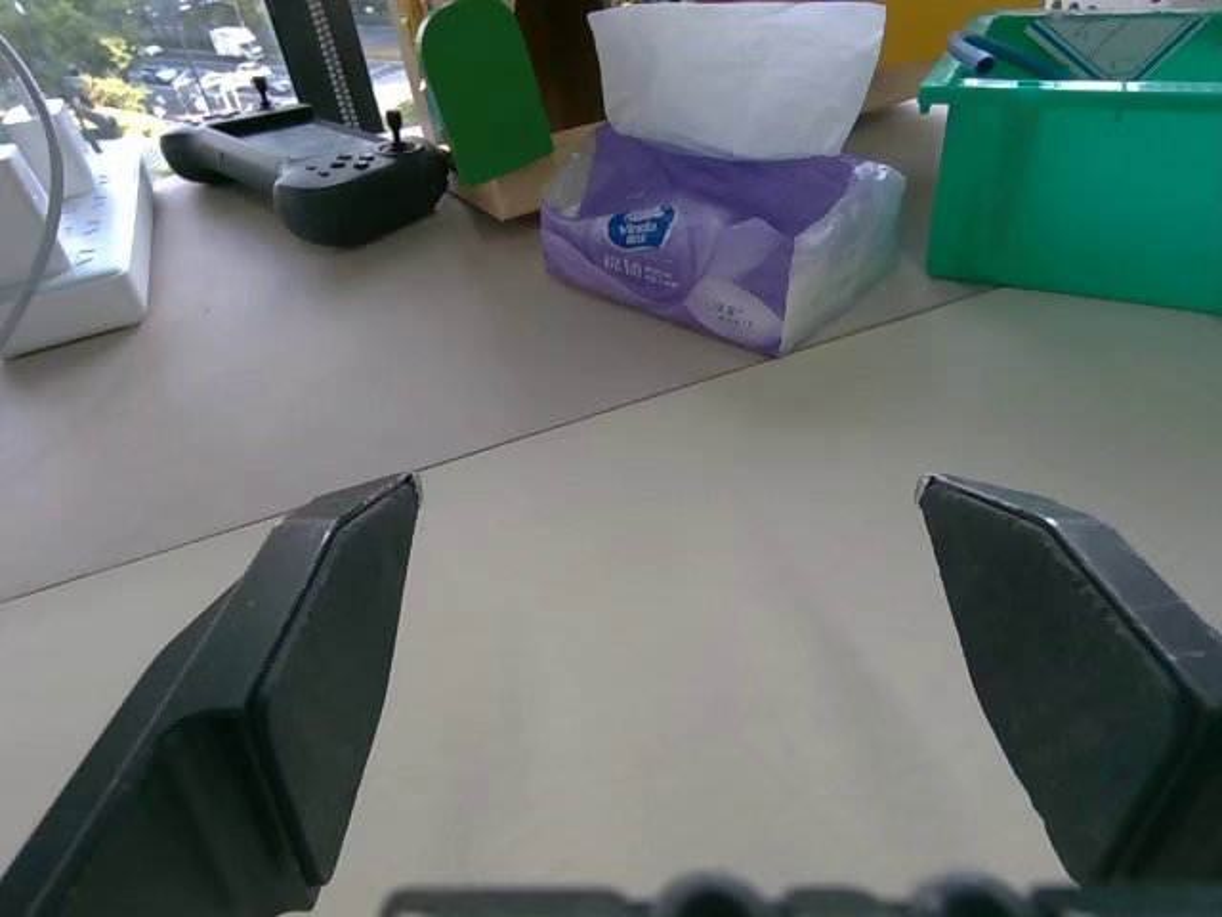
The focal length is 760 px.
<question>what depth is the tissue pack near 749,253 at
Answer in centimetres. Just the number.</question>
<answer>27.5</answer>
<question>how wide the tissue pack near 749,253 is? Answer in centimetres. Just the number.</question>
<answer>6.6</answer>
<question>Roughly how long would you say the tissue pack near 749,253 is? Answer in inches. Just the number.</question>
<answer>5.9</answer>
